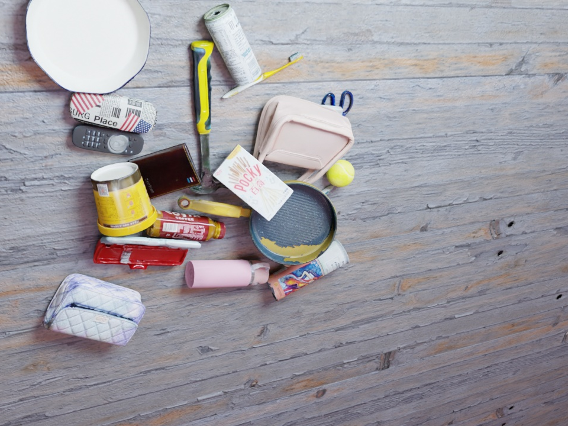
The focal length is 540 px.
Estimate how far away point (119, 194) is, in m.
1.017
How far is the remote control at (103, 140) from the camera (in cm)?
104.7
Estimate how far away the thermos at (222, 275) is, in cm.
130.0
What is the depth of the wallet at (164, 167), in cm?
111.0
